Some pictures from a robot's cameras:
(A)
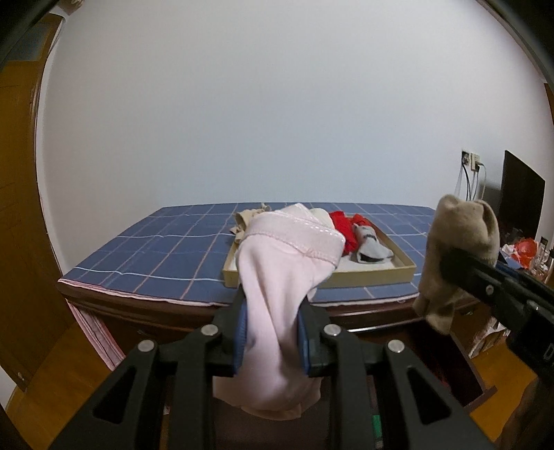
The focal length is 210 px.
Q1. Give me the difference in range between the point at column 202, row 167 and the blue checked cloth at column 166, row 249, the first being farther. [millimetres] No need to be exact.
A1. 301 millimetres.

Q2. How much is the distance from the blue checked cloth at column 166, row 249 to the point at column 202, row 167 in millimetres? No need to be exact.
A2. 408 millimetres.

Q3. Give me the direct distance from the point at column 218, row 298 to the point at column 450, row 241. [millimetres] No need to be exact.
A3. 257 millimetres.

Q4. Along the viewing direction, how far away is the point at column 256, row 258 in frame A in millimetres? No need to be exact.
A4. 110 millimetres.

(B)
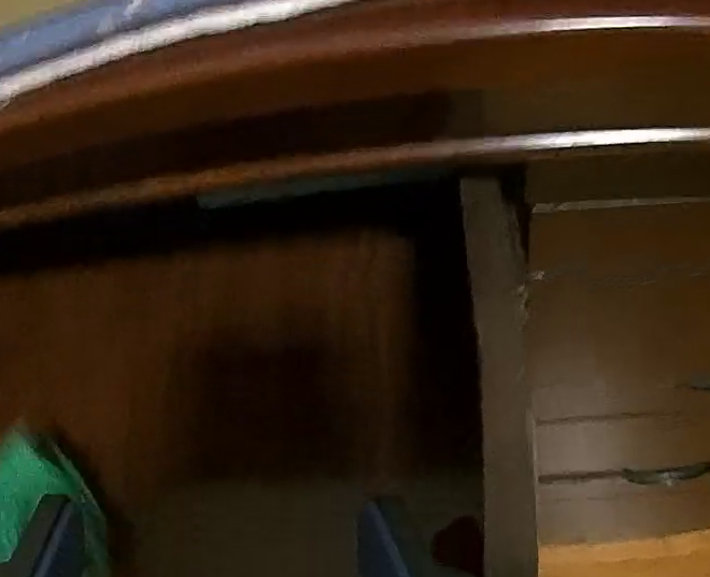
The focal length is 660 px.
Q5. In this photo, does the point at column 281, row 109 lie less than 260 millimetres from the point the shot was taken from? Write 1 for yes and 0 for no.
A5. 1

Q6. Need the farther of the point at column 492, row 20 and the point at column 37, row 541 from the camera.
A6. The point at column 492, row 20.

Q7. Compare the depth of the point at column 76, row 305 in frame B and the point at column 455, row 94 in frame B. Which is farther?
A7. The point at column 76, row 305 in frame B.

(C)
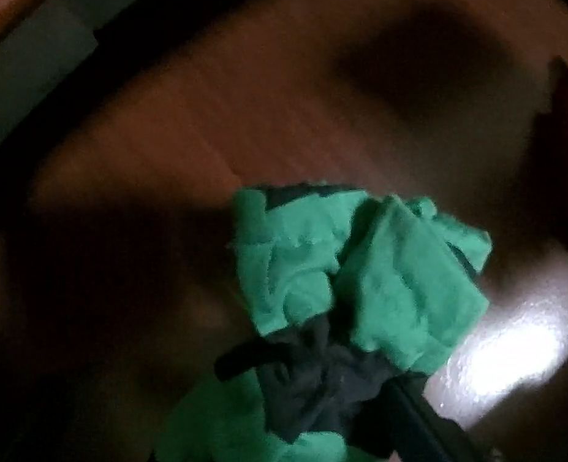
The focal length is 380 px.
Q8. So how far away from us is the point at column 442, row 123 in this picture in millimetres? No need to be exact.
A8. 137 millimetres.

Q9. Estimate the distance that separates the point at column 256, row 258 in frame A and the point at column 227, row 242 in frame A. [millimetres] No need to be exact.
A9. 333 millimetres.

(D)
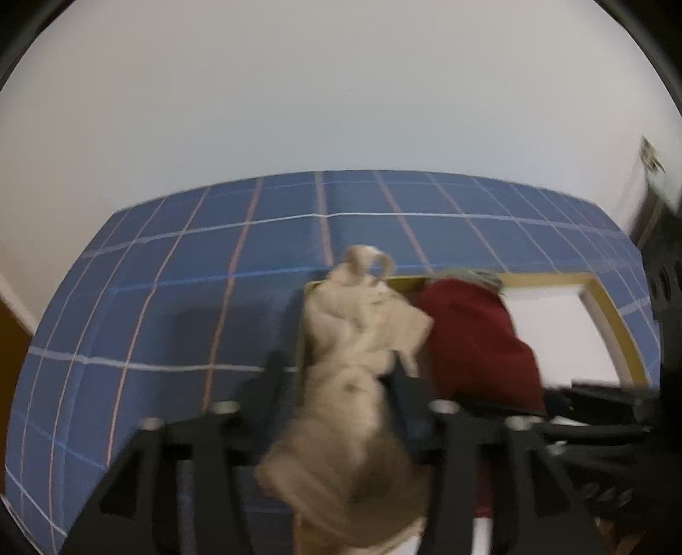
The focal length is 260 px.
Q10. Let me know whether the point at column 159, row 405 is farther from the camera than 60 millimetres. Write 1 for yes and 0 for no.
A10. 1

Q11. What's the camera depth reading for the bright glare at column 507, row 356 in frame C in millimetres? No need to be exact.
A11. 116 millimetres.

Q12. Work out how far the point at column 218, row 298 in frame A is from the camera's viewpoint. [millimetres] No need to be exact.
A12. 264 millimetres.

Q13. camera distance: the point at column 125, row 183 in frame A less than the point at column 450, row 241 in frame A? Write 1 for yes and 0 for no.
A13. 0

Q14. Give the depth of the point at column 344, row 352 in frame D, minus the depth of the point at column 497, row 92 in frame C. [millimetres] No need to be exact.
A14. -37 millimetres.

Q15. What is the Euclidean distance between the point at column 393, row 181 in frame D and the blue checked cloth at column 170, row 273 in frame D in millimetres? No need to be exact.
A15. 304 millimetres.

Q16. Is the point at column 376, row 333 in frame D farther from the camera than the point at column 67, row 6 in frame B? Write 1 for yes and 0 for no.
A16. 0

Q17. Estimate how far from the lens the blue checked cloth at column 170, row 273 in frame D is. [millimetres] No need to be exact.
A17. 213 millimetres.

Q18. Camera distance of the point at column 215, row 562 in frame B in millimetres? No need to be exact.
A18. 222 millimetres.

